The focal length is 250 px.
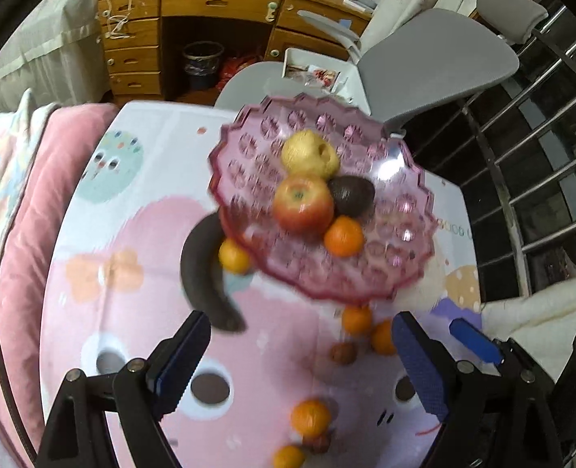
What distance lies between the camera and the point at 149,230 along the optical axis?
0.254 meters

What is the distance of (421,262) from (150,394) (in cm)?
27.2

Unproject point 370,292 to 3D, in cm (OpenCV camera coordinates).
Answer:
(7.8, 5.5, 22.2)

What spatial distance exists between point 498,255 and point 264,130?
21.83 inches

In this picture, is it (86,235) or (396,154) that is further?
(396,154)

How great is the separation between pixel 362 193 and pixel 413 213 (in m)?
0.080

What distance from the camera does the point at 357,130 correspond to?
0.329 metres

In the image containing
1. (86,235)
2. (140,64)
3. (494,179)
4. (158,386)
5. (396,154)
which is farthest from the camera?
(140,64)

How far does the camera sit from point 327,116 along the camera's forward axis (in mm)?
321

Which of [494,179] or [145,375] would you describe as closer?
[145,375]

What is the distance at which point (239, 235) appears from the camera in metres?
0.207

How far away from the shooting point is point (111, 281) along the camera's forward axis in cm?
22.2

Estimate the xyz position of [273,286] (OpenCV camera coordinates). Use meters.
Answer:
(-0.016, 0.058, 0.269)

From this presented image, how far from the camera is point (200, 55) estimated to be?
42.48 inches

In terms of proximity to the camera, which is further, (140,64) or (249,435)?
(140,64)

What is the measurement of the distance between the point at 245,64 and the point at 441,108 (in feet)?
3.253

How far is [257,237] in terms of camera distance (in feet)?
0.766

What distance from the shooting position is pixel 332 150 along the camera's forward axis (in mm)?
287

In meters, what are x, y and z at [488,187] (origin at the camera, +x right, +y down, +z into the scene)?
(0.499, -0.126, 0.468)

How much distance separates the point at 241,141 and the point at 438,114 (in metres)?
0.757

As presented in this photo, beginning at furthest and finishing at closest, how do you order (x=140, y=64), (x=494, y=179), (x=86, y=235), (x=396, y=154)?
(x=140, y=64) → (x=494, y=179) → (x=396, y=154) → (x=86, y=235)

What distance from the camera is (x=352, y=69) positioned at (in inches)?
27.27

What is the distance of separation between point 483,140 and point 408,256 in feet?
1.732
